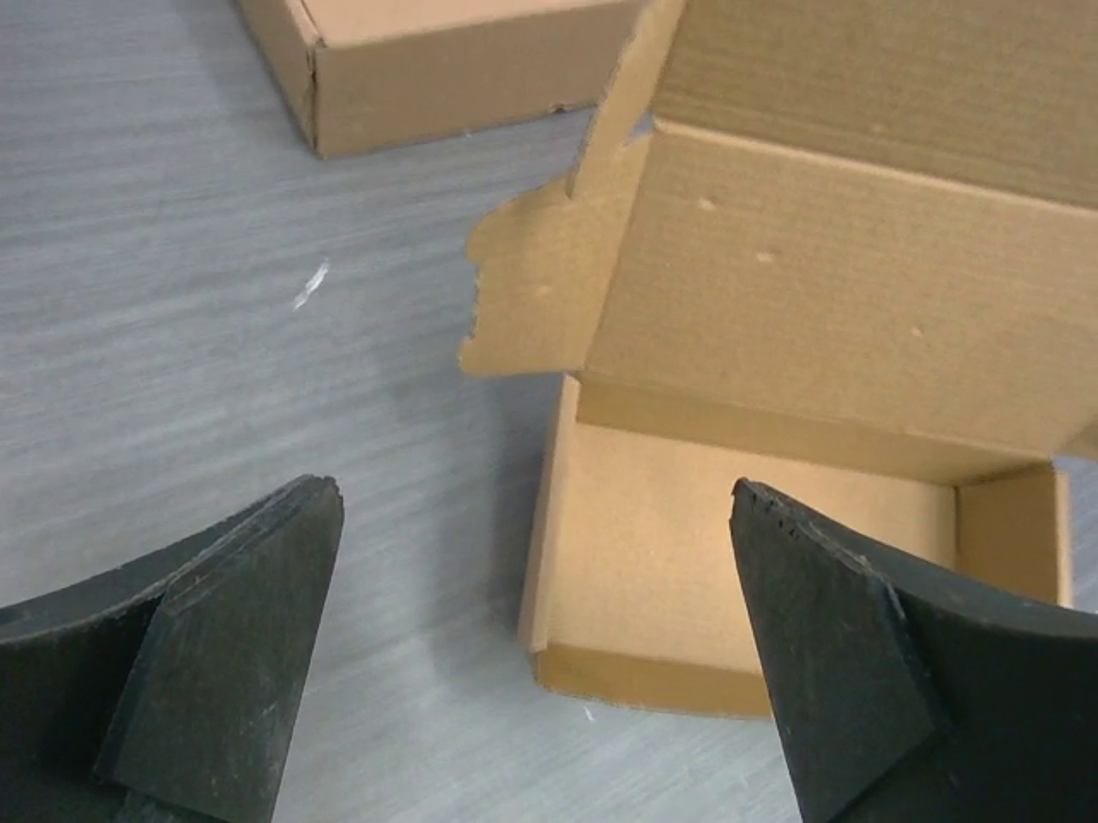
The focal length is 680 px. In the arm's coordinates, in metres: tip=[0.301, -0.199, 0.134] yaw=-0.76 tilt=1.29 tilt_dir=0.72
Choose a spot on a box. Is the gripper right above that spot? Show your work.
Box: pixel (817, 287)
Where the gripper would land: (448, 581)
Gap right in the image ≈ 0.079 m
Gap up in the image ≈ 0.064 m
Image right, in the arm's axes = (cos(yaw), sin(yaw)) = (cos(-0.76), sin(-0.76)) = (0.725, -0.689)
Image up, in the arm's axes = (-sin(yaw), cos(yaw)) = (0.689, 0.725)
Move = gap right × image right + gap up × image up = 0.079 × (0.725, -0.689) + 0.064 × (0.689, 0.725) = (0.101, -0.008) m
New position = tip + move = (0.301, -0.199) + (0.101, -0.008) = (0.402, -0.207) m
Length of the move = √(0.101² + (-0.008)²) = 0.101 m
Lined up (within 0.02 m)? 0.101 ≥ 0.02, so no
